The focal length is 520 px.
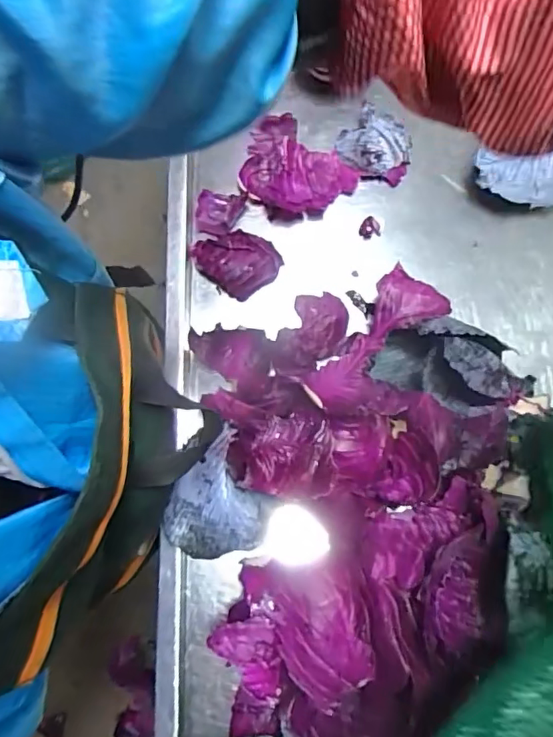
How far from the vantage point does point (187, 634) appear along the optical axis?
552mm

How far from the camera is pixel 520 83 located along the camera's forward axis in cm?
20.6

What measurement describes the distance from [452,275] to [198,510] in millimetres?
410

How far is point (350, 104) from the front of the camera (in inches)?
27.70

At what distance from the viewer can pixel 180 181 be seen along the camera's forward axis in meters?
0.62

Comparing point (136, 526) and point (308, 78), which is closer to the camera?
point (136, 526)

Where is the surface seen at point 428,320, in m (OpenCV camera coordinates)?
(0.168, -0.053, 0.575)

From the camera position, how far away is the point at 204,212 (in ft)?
2.18

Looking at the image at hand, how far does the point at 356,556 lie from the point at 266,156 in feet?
1.67

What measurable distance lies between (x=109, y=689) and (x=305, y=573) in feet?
2.74

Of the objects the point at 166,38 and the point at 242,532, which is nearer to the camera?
the point at 166,38

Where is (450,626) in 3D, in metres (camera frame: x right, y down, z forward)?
(0.169, 0.250, 0.505)

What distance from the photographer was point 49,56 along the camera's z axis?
165 mm

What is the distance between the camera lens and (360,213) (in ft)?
2.17

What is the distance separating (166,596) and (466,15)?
0.52m

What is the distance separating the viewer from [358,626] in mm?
528

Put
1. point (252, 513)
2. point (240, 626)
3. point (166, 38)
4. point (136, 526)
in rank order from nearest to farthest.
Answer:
point (166, 38) → point (136, 526) → point (240, 626) → point (252, 513)

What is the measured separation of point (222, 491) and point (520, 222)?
50.2 cm

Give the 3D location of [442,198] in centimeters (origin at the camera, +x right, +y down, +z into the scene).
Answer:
(21.6, -22.1, 67.7)

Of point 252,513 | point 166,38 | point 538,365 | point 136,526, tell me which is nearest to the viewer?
point 166,38

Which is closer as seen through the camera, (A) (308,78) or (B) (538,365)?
(B) (538,365)

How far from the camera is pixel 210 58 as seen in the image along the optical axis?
18.9cm

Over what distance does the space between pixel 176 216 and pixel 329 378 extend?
269 millimetres
